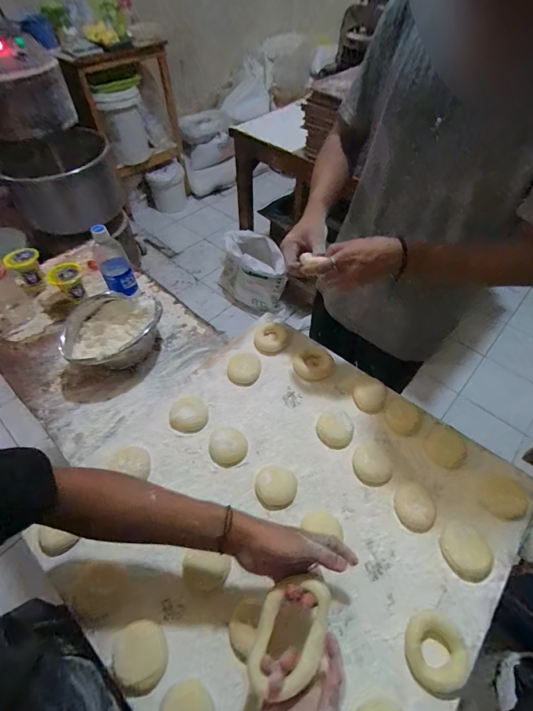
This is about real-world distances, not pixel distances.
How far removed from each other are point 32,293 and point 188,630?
821mm

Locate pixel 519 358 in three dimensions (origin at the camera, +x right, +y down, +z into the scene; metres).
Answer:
(1.300, 0.016, 1.768)

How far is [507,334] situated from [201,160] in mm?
2320

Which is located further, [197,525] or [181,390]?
[181,390]

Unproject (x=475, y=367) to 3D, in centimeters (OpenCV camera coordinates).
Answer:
(100.7, 5.6, 165.9)

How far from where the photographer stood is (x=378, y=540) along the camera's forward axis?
49.7 cm

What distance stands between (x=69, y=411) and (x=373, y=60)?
2.838 ft

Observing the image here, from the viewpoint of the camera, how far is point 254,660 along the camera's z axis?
35.7 cm

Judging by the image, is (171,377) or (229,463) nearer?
(229,463)

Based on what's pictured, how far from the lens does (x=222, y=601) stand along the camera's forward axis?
449 mm

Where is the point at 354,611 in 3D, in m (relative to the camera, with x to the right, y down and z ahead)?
(0.115, 0.334, 0.447)

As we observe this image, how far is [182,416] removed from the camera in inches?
24.14

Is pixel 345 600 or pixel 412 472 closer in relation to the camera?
pixel 345 600

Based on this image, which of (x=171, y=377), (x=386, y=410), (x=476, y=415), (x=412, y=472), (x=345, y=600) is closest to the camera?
(x=345, y=600)

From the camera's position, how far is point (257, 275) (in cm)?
177.3

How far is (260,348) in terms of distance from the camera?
71.1cm

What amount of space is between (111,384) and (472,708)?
132.5 cm

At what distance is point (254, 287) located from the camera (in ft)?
5.965

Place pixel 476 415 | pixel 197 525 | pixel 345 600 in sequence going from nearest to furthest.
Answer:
1. pixel 197 525
2. pixel 345 600
3. pixel 476 415

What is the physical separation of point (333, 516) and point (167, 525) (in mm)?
254

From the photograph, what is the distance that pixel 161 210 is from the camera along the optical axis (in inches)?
100.85

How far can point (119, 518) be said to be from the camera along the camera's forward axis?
381 mm

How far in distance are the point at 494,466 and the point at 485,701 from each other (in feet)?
2.966
